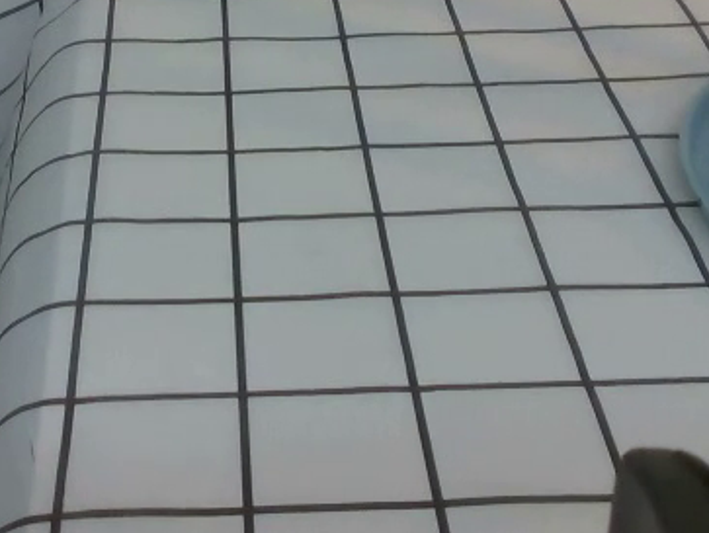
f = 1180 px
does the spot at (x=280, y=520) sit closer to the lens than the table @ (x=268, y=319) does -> Yes.
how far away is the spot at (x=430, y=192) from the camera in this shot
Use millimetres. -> 415 mm.
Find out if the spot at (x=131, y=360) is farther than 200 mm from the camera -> Yes.
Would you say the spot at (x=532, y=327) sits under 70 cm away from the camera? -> Yes.
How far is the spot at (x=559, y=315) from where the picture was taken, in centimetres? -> 37.0 cm.
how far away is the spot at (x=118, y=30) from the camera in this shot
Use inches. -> 19.4 in.
